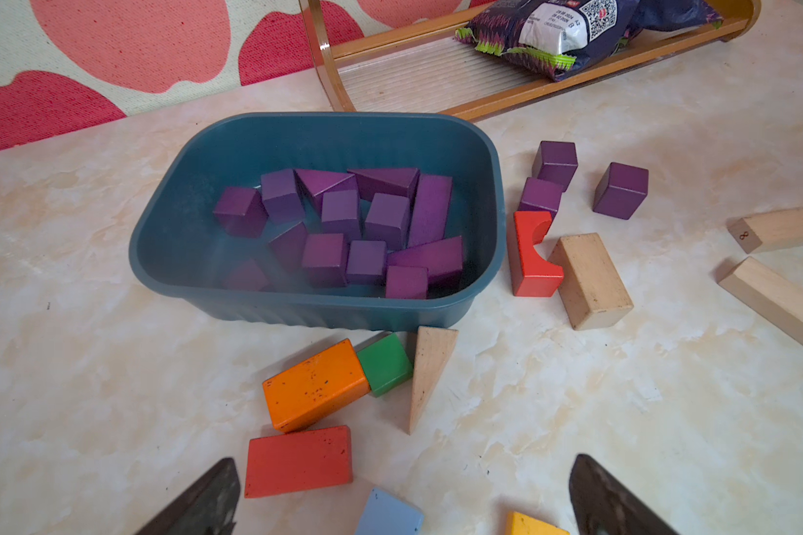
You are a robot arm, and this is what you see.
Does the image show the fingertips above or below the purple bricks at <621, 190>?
below
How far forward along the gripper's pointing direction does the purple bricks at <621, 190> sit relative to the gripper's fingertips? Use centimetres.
about 20.4 cm
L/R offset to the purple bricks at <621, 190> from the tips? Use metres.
right: 0.178 m
